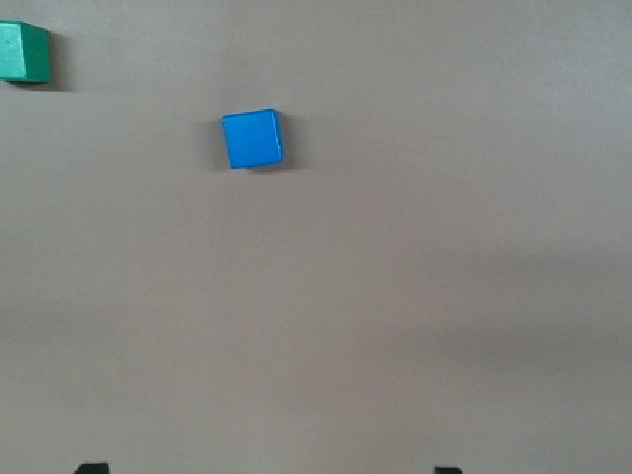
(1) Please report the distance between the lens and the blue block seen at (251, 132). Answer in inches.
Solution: approx. 20.1 inches
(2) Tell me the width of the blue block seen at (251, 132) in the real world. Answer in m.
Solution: approx. 0.051 metres
